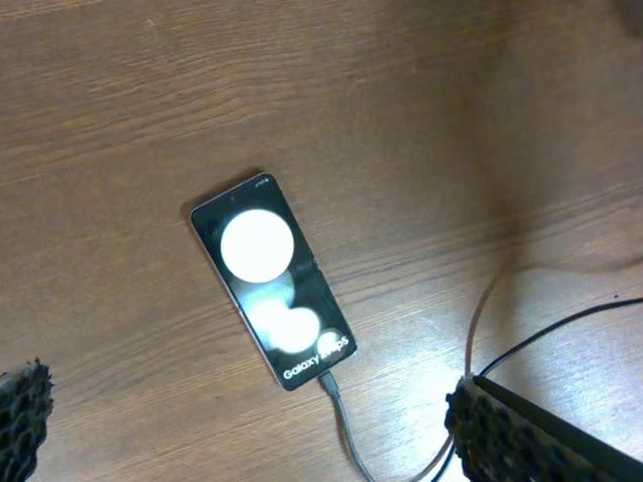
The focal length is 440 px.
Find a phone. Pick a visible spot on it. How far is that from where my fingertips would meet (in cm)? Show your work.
Where the fingertips would meet: at (254, 395), depth ≈ 9.5 cm
Phone: at (245, 225), depth ≈ 32.8 cm
Forward = object depth - fingertip depth = 32.8 - 9.5 = 23.3 cm
Right of the fingertips ≈ -0.9 cm
Down from the fingertips ≈ -4.6 cm
Distance = √(forward² + right² + down²) = √(23.3² + (-0.9)² + (-4.6)²) = 23.8 cm
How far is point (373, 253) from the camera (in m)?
0.358
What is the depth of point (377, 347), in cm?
36.5
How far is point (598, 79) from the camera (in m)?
0.383
